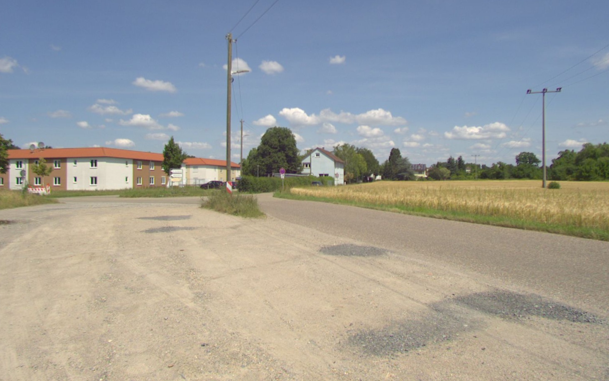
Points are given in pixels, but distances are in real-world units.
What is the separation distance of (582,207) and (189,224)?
1209cm

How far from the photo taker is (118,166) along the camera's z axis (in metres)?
70.8

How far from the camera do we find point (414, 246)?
28.9 feet

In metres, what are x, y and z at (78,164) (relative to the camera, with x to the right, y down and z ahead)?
(-37.66, -4.25, 68.62)

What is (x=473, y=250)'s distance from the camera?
811 centimetres

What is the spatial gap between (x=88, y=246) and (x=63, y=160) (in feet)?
228

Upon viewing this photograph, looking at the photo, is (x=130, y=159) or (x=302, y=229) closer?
(x=302, y=229)

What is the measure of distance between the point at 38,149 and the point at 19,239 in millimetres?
73688

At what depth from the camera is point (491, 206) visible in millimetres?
14192

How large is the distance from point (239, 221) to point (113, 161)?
6235 cm

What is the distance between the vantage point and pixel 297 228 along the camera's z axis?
12478mm

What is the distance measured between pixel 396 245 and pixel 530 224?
15.1 ft

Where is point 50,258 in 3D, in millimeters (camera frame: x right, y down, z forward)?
(-5098, 1321, 8343)

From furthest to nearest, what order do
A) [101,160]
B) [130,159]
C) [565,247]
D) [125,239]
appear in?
[130,159] > [101,160] > [125,239] > [565,247]

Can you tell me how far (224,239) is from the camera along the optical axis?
10.7 m

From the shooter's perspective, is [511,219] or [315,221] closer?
[511,219]

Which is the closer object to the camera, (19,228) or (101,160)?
(19,228)

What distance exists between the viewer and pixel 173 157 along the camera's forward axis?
46.9m

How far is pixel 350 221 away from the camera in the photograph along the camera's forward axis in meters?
13.6

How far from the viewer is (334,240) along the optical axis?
10020mm

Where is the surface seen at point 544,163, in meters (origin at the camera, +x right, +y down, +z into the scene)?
(30.48, -3.32, 53.68)

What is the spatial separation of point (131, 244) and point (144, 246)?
492 millimetres

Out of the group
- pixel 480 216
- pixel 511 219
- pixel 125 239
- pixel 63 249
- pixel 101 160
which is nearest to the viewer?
pixel 63 249
